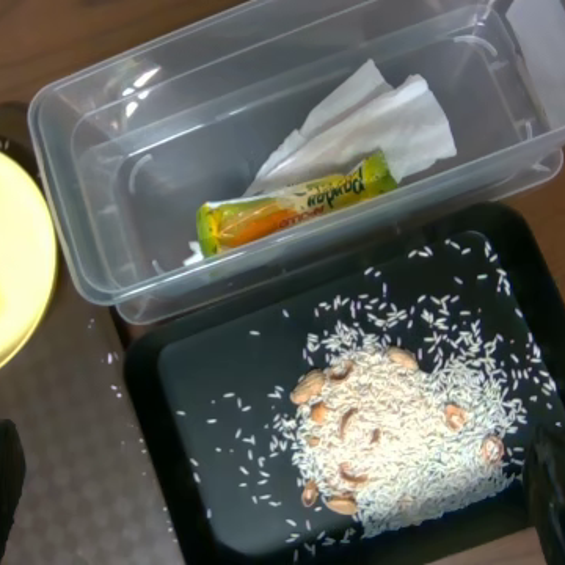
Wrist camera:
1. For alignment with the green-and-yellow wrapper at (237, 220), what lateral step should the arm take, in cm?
I'd say 2 cm left.
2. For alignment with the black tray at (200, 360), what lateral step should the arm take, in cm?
I'd say 5 cm left.
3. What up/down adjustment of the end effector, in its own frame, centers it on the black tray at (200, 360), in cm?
Move the gripper 13 cm down.
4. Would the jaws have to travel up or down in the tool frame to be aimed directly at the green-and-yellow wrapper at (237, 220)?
The gripper should go down.
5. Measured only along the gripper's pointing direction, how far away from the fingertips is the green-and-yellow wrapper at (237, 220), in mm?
About 243 mm.
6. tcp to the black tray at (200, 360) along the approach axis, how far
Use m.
0.23 m.
